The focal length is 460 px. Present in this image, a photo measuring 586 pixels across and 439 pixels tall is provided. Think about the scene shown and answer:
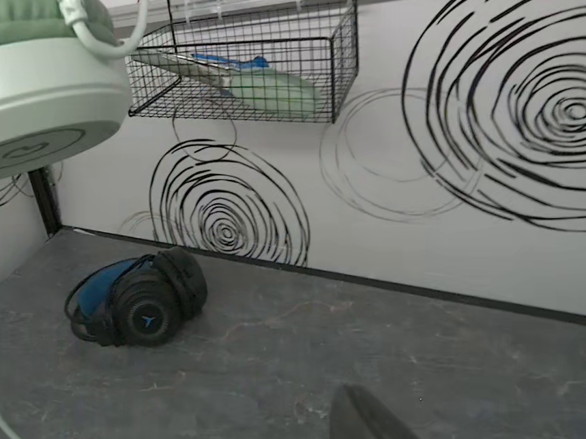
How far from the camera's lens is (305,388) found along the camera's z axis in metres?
0.616

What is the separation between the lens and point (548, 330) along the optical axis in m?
0.697

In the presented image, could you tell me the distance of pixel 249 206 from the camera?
2.716ft

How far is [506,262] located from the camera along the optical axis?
0.739m

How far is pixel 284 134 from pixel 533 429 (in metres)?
0.427

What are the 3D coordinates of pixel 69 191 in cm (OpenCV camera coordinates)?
(-49.6, -5.2, 94.6)

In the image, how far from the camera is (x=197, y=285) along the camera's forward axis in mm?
665

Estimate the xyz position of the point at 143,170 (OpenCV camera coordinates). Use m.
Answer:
(-0.289, -0.087, 0.860)

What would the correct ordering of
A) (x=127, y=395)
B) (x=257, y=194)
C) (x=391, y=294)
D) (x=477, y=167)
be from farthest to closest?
(x=257, y=194) → (x=391, y=294) → (x=477, y=167) → (x=127, y=395)

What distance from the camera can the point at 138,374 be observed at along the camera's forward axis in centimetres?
62.4

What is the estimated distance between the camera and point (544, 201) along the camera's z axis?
68.8cm

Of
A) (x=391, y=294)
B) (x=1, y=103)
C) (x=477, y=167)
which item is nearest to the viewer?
(x=1, y=103)

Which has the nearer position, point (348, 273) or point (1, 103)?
point (1, 103)

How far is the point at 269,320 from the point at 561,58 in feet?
1.502

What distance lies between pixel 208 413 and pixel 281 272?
0.268 metres

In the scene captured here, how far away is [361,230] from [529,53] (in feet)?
1.008

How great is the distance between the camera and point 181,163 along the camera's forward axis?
0.829 m

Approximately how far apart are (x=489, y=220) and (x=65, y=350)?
61.8cm

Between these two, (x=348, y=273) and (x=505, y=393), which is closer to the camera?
(x=505, y=393)

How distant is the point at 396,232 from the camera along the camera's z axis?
0.766 meters

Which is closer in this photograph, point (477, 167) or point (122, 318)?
point (122, 318)

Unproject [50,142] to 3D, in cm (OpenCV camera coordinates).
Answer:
(-8.4, -2.5, 14.5)

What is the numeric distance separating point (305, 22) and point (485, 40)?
20.3 centimetres
